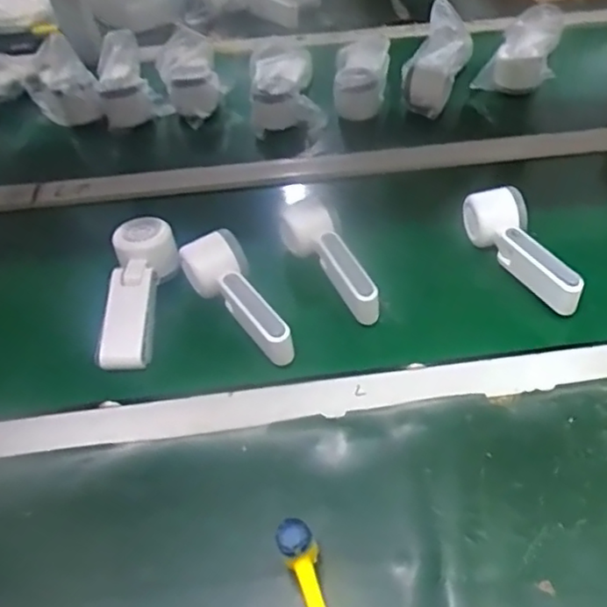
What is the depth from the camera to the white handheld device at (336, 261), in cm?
62.8
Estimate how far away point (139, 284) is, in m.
0.589
